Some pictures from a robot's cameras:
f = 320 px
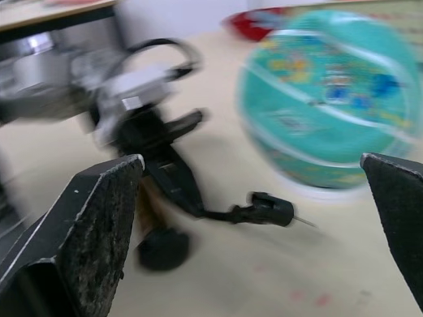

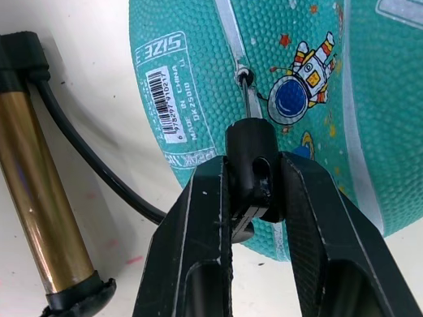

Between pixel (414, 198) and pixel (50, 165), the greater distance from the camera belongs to pixel (50, 165).
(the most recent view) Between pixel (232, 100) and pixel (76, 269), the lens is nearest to pixel (232, 100).
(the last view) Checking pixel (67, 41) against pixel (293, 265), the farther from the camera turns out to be pixel (67, 41).
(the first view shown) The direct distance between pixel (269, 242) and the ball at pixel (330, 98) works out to five inches.
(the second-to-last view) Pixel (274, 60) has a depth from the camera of twelve inches.
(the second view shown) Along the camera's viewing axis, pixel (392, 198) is four inches out.
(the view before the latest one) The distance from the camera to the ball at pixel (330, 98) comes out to eleven inches.
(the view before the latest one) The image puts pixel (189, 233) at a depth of eleven inches.
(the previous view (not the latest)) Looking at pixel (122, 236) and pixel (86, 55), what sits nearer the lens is pixel (122, 236).
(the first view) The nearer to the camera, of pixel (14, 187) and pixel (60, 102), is pixel (60, 102).
